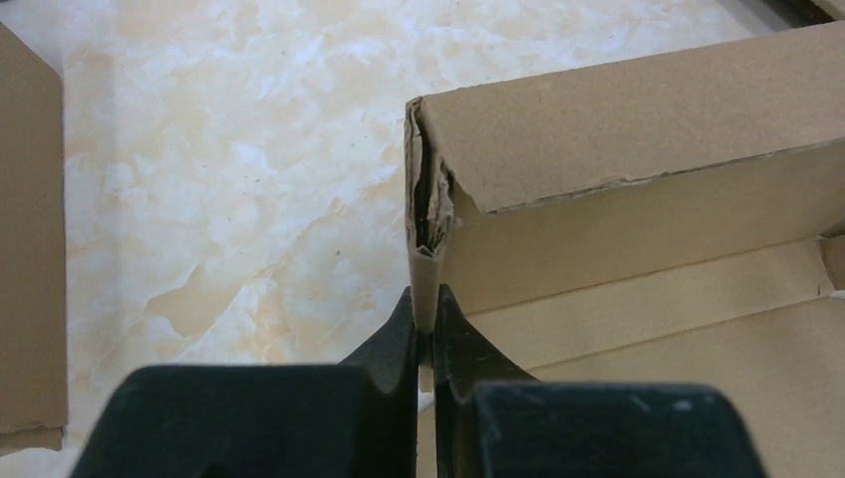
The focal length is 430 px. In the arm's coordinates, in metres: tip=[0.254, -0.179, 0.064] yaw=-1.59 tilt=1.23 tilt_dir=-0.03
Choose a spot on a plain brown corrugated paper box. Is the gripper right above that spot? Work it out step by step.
Plain brown corrugated paper box: pixel (33, 368)
Going straight down, the gripper lands at: (429, 294)
Offset right in the picture ≈ -0.155 m
Offset up in the picture ≈ -0.024 m
Picture right, in the arm's axes = (cos(yaw), sin(yaw)) = (cos(-1.59), sin(-1.59)) = (-0.019, -1.000)
Picture up, in the arm's axes = (-sin(yaw), cos(yaw)) = (1.000, -0.019)
Move = offset right · picture right + offset up · picture up = -0.155 · (-0.019, -1.000) + (-0.024) · (1.000, -0.019) = (-0.021, 0.155) m
Goal = tip + move = (0.254, -0.179) + (-0.021, 0.155) = (0.233, -0.024) m
Length of the move = √((-0.021)² + 0.155²) = 0.156 m
Lined up (within 0.02 m)? 0.156 ≥ 0.02, so no
